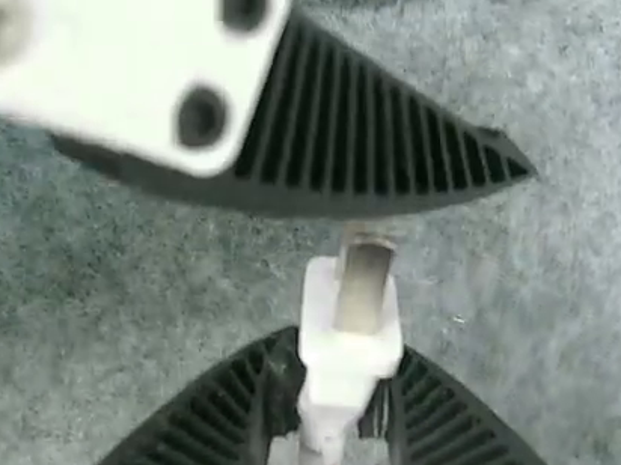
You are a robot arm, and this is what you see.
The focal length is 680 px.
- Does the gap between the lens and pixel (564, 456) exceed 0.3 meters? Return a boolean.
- False
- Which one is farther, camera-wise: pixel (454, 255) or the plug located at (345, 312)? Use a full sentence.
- Comparing how far pixel (454, 255) and the plug located at (345, 312) are from the camera, the farther is pixel (454, 255).
